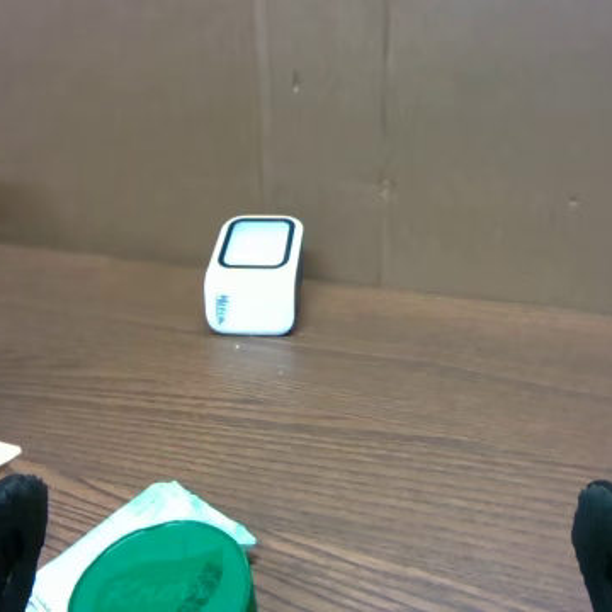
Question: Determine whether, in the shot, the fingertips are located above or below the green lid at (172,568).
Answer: The fingertips appear above the green lid at (172,568) in the shot.

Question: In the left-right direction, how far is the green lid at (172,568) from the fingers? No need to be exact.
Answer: 2 in left or so.

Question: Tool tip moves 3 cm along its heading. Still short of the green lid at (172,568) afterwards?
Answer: yep

